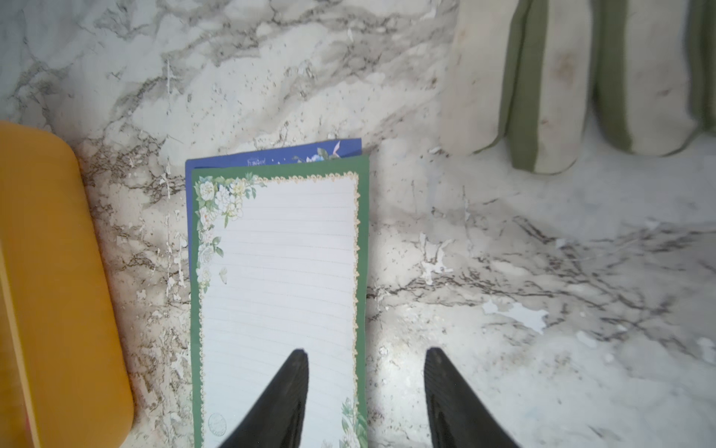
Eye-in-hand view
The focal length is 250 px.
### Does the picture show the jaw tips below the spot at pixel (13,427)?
no

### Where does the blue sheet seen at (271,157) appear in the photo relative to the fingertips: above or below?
above

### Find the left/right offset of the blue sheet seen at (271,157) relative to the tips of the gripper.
2.8 inches to the left

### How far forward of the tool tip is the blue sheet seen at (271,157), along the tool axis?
5.4 inches

